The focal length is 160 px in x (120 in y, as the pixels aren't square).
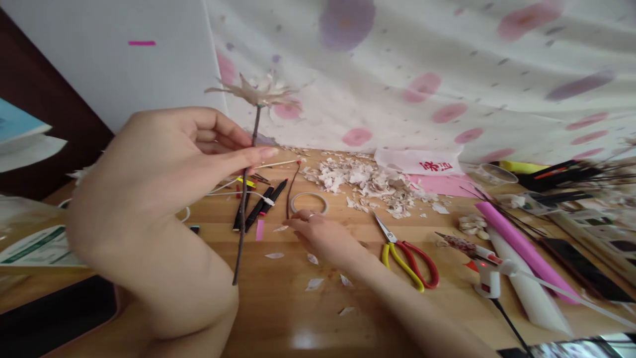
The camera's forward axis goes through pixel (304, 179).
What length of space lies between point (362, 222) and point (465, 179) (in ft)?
1.66

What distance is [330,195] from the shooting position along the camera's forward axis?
41.1 centimetres

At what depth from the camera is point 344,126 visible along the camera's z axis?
47.8cm

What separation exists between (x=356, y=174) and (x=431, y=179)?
0.973 ft

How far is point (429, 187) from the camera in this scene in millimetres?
511

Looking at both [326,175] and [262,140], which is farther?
[262,140]

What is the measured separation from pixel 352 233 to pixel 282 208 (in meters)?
0.17

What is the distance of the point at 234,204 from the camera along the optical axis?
0.36 meters

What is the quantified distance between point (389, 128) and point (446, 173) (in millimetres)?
286

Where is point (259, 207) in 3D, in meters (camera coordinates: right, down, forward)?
(-0.098, 0.082, 0.343)

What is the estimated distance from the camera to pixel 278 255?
0.942 ft

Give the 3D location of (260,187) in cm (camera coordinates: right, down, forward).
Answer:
(-11.1, 2.8, 39.7)

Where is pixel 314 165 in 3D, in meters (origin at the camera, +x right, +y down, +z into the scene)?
(0.035, -0.059, 0.492)

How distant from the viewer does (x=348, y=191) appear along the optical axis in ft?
1.42

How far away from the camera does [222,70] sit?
1.108 feet

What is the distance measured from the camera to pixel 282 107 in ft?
1.37

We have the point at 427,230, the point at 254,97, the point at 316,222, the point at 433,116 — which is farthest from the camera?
the point at 433,116

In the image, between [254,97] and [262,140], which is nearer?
[254,97]

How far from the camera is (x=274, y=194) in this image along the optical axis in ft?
1.24

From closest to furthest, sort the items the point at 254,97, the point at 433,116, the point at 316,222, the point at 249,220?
the point at 254,97
the point at 316,222
the point at 249,220
the point at 433,116

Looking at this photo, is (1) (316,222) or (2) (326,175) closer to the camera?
(1) (316,222)

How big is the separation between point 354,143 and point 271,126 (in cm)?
28.7

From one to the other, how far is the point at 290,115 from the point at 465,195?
0.65 meters
